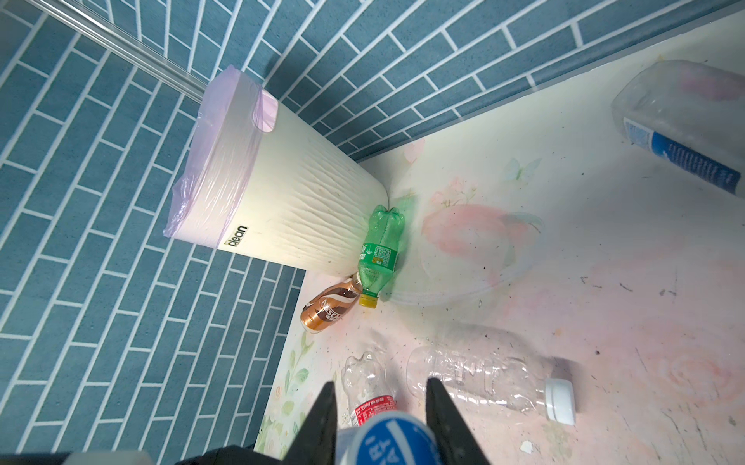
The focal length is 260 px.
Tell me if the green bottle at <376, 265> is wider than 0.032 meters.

Yes

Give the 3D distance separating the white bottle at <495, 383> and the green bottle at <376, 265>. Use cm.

21.6 centimeters

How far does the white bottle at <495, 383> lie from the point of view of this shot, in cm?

28.8 centimeters

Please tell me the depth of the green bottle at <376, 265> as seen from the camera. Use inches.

16.6 inches

